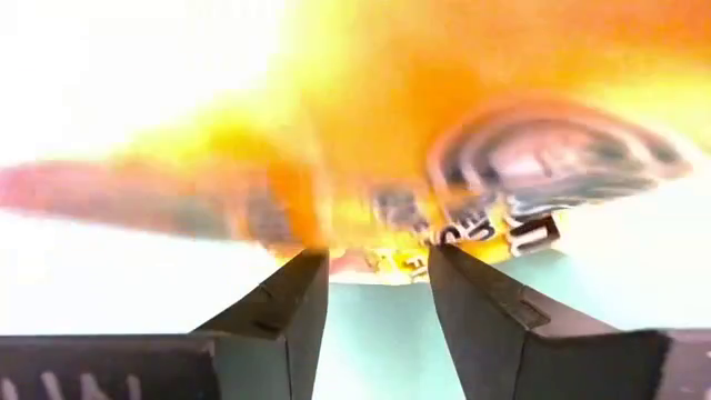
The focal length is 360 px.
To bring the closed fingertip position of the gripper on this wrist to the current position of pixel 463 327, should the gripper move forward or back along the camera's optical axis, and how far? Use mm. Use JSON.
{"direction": "back", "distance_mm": 25}

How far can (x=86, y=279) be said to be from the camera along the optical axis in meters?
0.192

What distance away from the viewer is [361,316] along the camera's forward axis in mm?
129

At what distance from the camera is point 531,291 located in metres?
0.073

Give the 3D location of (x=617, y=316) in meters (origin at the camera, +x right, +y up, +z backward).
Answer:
(0.071, -0.031, -0.097)

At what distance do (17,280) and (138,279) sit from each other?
0.104 m

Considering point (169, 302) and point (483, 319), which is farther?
point (169, 302)

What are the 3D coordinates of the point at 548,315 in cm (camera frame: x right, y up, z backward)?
(3.5, -2.0, -6.4)

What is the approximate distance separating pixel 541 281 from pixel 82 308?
216mm

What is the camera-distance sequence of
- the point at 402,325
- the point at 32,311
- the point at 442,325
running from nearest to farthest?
the point at 442,325, the point at 402,325, the point at 32,311

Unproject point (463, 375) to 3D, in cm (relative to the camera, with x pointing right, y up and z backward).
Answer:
(2.6, -4.1, -8.5)

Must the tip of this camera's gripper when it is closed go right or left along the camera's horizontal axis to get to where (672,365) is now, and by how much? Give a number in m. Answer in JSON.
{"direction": "right", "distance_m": 0.022}

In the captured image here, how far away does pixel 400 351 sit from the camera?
0.397 feet

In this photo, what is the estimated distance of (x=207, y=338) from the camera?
0.116 ft

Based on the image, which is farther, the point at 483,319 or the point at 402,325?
the point at 402,325

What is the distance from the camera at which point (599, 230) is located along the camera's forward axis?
0.335ft

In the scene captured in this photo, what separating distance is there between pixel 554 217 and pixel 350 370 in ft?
0.274

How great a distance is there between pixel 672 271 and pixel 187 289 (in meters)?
0.175

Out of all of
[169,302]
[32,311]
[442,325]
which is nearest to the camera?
[442,325]

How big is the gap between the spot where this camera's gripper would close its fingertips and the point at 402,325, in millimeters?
27

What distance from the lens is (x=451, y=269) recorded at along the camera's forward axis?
8.9cm

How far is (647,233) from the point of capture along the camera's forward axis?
98 mm

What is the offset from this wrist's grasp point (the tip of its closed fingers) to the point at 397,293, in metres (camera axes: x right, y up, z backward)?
(0.004, -0.013, -0.017)

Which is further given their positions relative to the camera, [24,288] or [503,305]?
[24,288]

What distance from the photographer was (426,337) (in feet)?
0.389

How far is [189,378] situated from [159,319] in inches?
6.09

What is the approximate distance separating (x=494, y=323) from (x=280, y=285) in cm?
4.3
